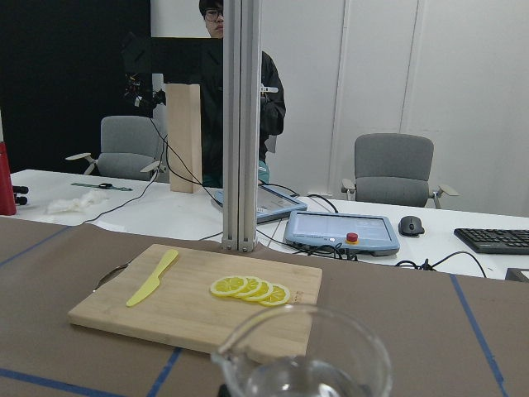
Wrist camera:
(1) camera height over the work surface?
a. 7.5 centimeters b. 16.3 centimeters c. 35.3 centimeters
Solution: c. 35.3 centimeters
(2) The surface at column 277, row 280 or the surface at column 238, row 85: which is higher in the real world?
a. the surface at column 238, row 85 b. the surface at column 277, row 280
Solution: a. the surface at column 238, row 85
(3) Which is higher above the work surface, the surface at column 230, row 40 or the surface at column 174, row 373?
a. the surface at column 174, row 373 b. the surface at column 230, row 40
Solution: b. the surface at column 230, row 40
